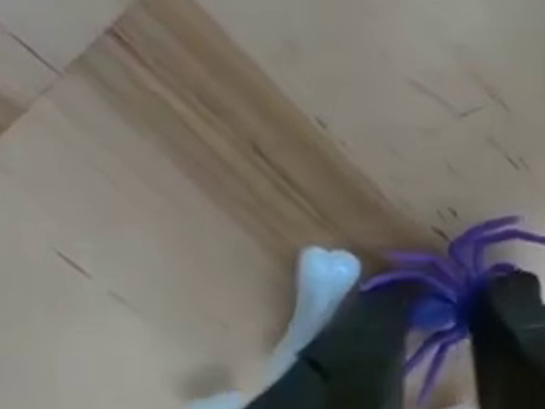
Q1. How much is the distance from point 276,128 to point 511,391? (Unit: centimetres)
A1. 4.8

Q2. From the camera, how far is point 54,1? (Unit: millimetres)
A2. 91

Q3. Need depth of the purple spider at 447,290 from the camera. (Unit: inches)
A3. 4.2

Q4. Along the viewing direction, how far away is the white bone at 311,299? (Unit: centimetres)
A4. 10.4

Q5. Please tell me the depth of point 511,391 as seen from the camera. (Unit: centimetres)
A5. 8.0

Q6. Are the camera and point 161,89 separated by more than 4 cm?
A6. yes

